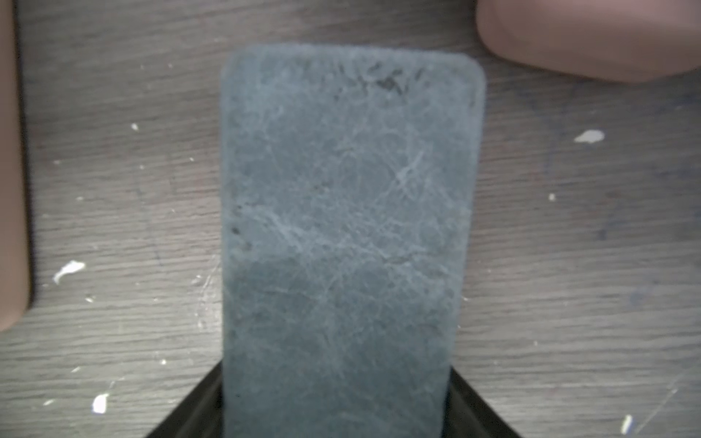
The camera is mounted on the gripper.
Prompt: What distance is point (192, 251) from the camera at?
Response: Depth: 9.9 centimetres.

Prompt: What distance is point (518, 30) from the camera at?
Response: Depth: 6.5 centimetres.

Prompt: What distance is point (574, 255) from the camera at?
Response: Depth: 9.1 centimetres.

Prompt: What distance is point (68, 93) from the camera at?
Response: Depth: 9.1 centimetres.

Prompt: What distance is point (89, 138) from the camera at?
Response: Depth: 9.4 centimetres.

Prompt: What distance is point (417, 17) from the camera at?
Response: Depth: 8.2 centimetres.

